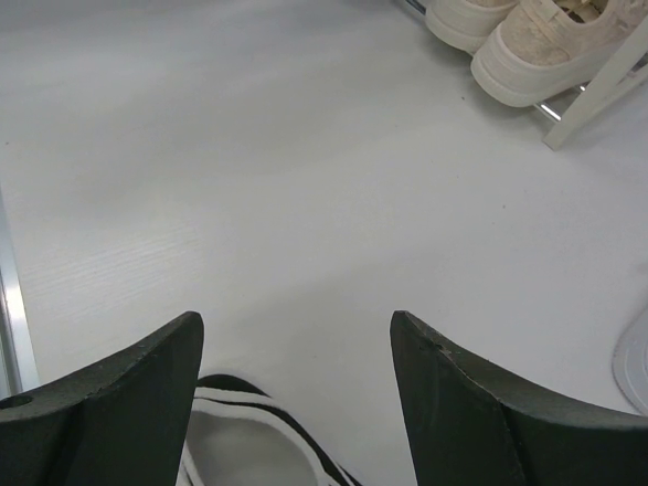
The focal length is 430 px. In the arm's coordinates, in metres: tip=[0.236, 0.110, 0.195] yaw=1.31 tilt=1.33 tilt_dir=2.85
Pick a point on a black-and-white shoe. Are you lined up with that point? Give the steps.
Black-and-white shoe: pixel (256, 469)
Spot straight below the gripper: (275, 393)
Gap right in the picture ≈ -0.008 m
Gap up in the picture ≈ -0.040 m
Picture right, in the arm's axes = (cos(yaw), sin(yaw)) = (cos(1.31), sin(1.31)) = (0.258, 0.966)
Picture up, in the arm's axes = (-sin(yaw), cos(yaw)) = (-0.966, 0.258)
Move = gap right * picture right + gap up * picture up = -0.008 * (0.258, 0.966) + (-0.040) * (-0.966, 0.258) = (0.037, -0.018) m
New position = tip + move = (0.236, 0.110) + (0.037, -0.018) = (0.273, 0.092) m
Distance to move = sqrt(0.037^2 + (-0.018)^2) = 0.041 m
Lined up (within 0.02 m)? 0.041 >= 0.02, so no
